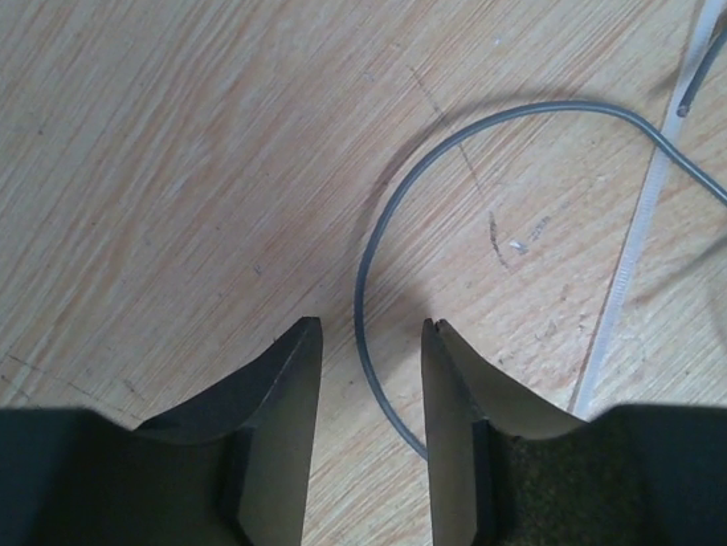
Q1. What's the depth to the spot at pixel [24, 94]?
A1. Somewhere near 0.138 metres.

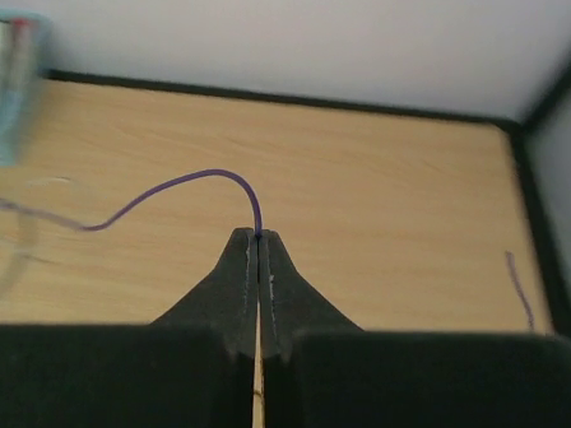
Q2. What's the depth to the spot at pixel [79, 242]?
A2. Somewhere near 0.577 metres.

